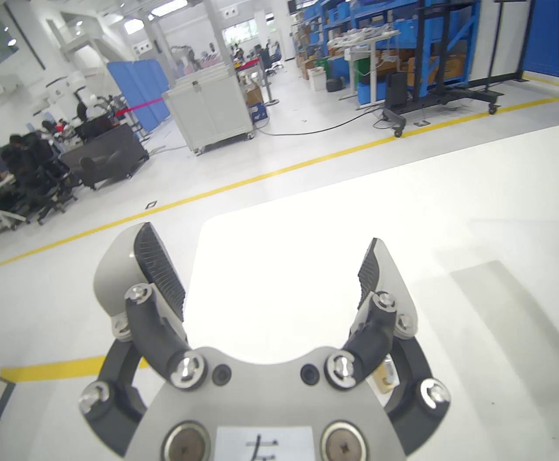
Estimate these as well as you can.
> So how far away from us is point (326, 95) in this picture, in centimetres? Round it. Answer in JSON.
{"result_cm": 360}
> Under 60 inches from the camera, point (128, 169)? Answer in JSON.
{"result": false}
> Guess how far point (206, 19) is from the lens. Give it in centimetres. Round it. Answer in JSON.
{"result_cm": 223}
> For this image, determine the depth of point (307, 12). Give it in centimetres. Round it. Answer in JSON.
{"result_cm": 478}
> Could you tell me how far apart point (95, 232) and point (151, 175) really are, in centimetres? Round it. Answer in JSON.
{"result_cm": 113}
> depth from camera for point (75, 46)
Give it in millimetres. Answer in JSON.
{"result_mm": 4965}
